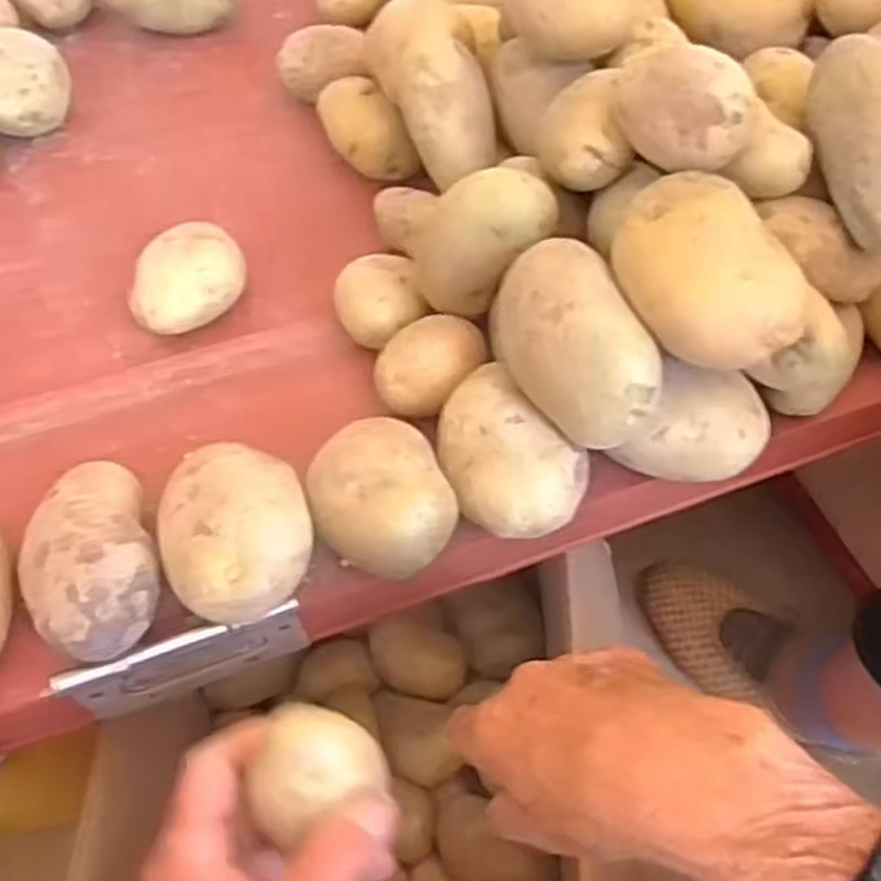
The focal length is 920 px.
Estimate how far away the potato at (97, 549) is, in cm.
39.4
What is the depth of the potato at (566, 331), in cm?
39.8
